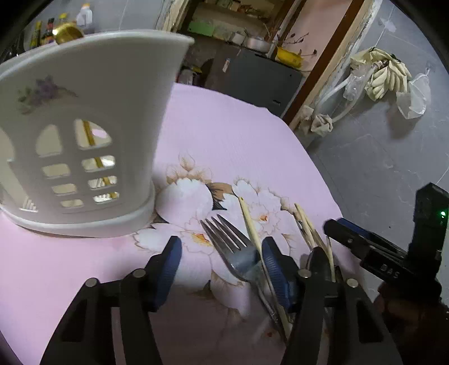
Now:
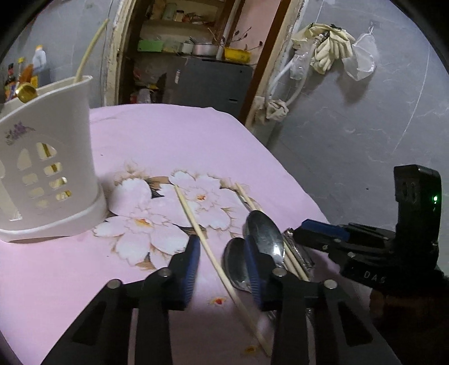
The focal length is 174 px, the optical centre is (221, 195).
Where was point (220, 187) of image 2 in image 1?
[281, 207]
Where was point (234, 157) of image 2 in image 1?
[291, 173]
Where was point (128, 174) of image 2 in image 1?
[184, 172]
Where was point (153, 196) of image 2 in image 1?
[214, 208]
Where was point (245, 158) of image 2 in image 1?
[300, 176]
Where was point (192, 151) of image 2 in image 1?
[253, 157]
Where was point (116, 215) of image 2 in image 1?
[166, 222]
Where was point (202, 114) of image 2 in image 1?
[259, 115]
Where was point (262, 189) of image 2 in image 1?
[314, 216]
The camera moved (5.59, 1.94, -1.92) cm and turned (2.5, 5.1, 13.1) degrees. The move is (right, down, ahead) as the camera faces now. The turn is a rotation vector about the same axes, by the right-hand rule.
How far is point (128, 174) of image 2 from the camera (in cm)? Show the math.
In image 1: (184, 172)
Lens distortion: too large to triangulate
Depth ≈ 18.6 cm
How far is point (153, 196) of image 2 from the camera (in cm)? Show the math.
In image 1: (214, 208)
Lens distortion: too large to triangulate
Depth ≈ 17.4 cm
